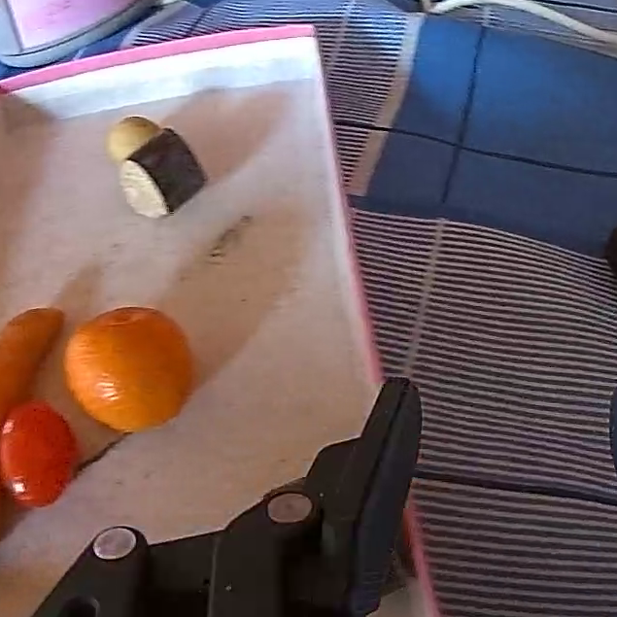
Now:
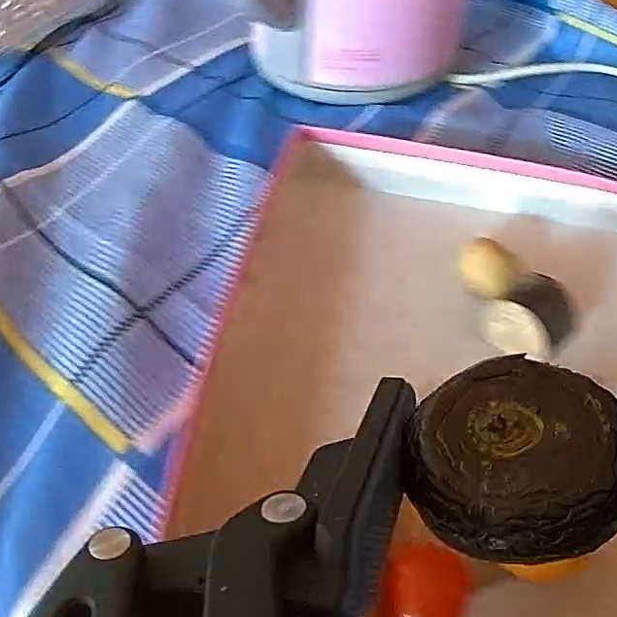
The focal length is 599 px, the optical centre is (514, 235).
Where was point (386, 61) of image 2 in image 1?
[80, 5]
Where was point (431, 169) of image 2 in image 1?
[100, 79]
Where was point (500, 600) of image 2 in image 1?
[128, 466]
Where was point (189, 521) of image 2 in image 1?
out of view
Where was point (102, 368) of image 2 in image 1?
out of view
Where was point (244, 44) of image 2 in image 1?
out of view
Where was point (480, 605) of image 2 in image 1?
[109, 474]
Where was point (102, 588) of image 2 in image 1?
on the gripper
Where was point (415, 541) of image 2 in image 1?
[32, 408]
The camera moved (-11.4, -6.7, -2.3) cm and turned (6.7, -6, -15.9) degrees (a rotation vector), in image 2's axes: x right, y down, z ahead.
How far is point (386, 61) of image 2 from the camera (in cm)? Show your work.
Same point in image 1: (80, 5)
Lens distortion: too large to triangulate
Estimated depth: about 33.9 cm
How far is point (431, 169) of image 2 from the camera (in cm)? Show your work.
Same point in image 1: (100, 79)
Lens distortion: too large to triangulate
Estimated depth: about 29.4 cm
